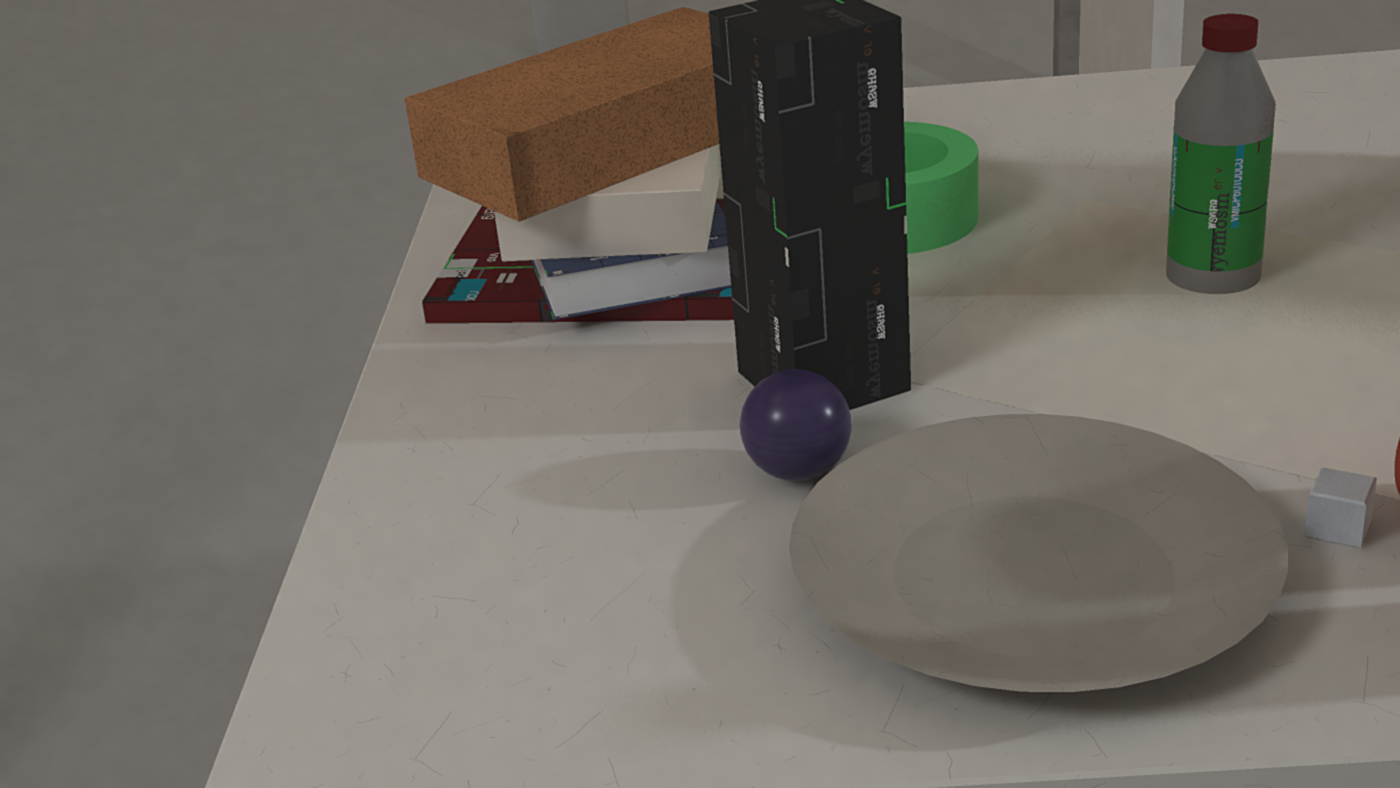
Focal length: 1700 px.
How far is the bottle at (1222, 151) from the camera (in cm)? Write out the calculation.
Physical size ≈ 16.3 cm
Edges: (1213, 293), (1231, 14)
Size in pixels = sqrt((1231 - 1213)^2 + (293 - 14)^2) = 280 px
Depth = focal length * physical size / size in pixels = 1700 * 16.3 / 280 = 99.0 cm
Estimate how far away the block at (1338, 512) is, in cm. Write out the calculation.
Physical size ≈ 3.3 cm
Edges: (1333, 542), (1346, 472)
Size in pixels = sqrt((1346 - 1333)^2 + (542 - 472)^2) = 71 px
Depth = focal length * physical size / size in pixels = 1700 * 3.3 / 71 = 79.0 cm
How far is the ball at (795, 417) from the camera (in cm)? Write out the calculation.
Physical size ≈ 5.5 cm
Edges: (795, 369), (795, 480)
Size in pixels = 480 - 369 = 111 px
Depth = focal length * physical size / size in pixels = 1700 * 5.5 / 111 = 84.2 cm
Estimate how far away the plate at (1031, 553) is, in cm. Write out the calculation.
Physical size ≈ 21.8 cm
Edges: (790, 553), (1287, 553)
Size in pixels = 1287 - 790 = 497 px
Depth = focal length * physical size / size in pixels = 1700 * 21.8 / 497 = 74.6 cm
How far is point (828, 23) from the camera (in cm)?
83.6
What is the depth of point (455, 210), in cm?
122.5
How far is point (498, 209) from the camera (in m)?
0.99
